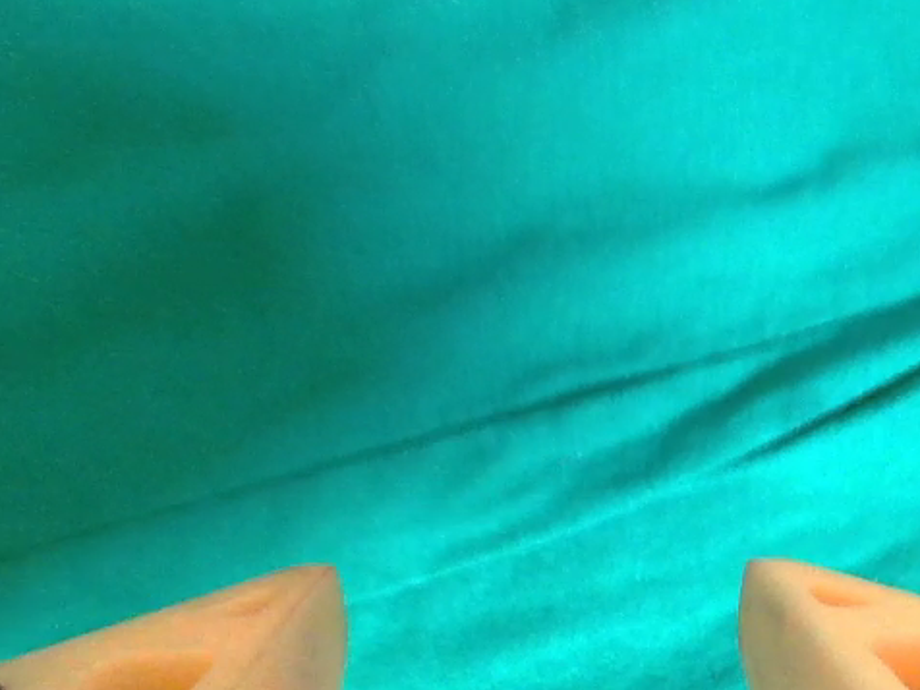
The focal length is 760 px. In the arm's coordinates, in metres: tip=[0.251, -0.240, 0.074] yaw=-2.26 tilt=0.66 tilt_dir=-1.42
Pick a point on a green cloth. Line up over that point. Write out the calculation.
Green cloth: pixel (532, 242)
Spot straight below the gripper: (405, 509)
Gap right in the picture ≈ 0.026 m
Gap up in the picture ≈ 0.051 m
Picture right, in the arm's axes = (cos(yaw), sin(yaw)) = (cos(-2.26), sin(-2.26)) = (-0.636, -0.772)
Picture up, in the arm's axes = (-sin(yaw), cos(yaw)) = (0.772, -0.636)
Move = gap right × picture right + gap up × picture up = 0.026 × (-0.636, -0.772) + 0.051 × (0.772, -0.636) = (0.023, -0.053) m
New position = tip + move = (0.251, -0.240) + (0.023, -0.053) = (0.274, -0.293) m
Length of the move = √(0.023² + (-0.053)²) = 0.058 m
Lined up before the move (within 0.02 m)? 0.058 ≥ 0.02, so no
